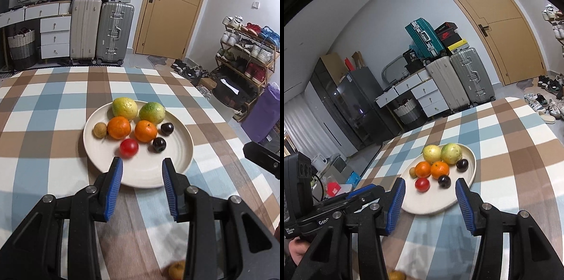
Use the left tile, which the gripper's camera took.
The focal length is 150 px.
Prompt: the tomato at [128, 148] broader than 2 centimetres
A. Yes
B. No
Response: A. Yes

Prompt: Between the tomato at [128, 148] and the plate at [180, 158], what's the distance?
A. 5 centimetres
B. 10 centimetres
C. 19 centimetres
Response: B. 10 centimetres

